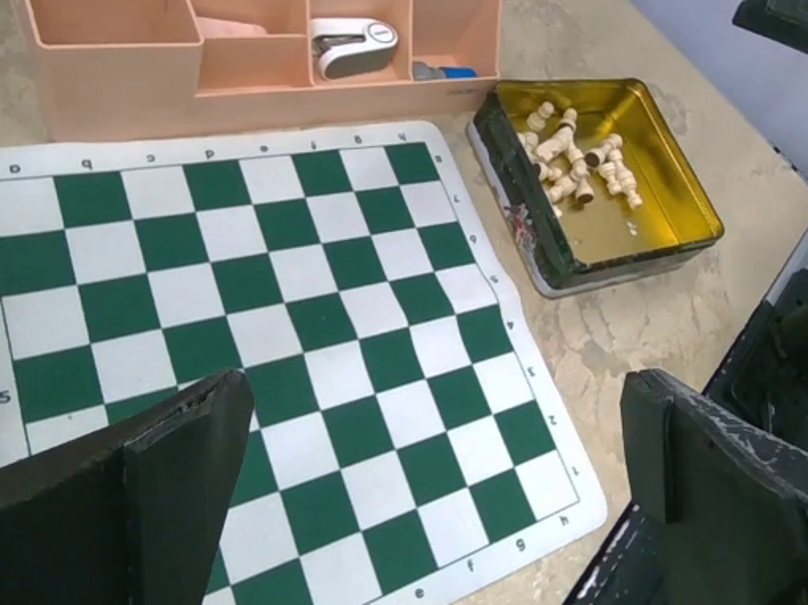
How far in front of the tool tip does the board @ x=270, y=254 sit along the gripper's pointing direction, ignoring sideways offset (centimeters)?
22.6 centimeters

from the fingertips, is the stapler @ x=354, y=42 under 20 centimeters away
no

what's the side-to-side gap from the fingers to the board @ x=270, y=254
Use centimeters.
left: 12.9 centimeters

